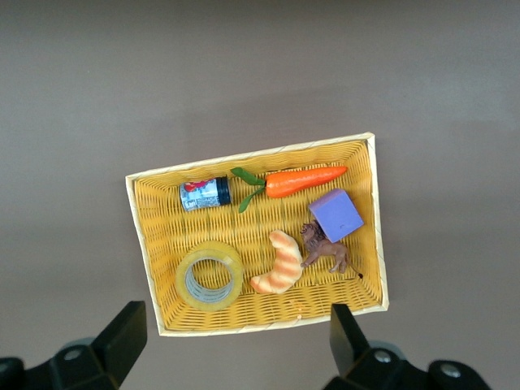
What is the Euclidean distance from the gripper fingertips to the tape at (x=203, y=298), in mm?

415 mm, roughly.

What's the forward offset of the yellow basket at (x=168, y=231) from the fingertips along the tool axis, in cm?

Roughly 39.3 cm ahead of the tips.

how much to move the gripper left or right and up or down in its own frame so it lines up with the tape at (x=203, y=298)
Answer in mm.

You'd move 88 mm left and 164 mm down.

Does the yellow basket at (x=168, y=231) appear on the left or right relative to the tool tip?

From what I can see, left.

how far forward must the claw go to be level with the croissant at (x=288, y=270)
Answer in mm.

Estimated 358 mm.

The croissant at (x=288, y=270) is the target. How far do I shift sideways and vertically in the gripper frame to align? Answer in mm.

You'd move 58 mm right and 107 mm down.

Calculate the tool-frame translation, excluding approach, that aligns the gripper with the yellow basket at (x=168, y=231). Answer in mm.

Move 151 mm left and 48 mm down.

